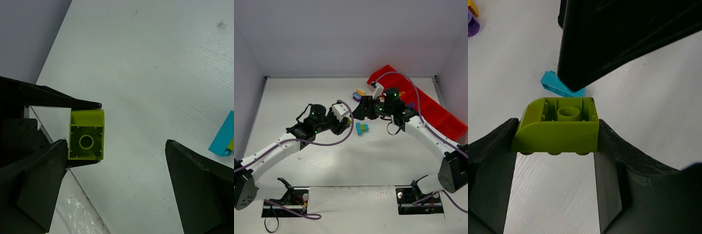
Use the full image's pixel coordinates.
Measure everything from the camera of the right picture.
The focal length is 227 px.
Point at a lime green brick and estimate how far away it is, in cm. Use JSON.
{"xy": [557, 125], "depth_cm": 11.5}
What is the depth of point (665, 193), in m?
0.048
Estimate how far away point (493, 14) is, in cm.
40.4
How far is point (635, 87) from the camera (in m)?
0.340
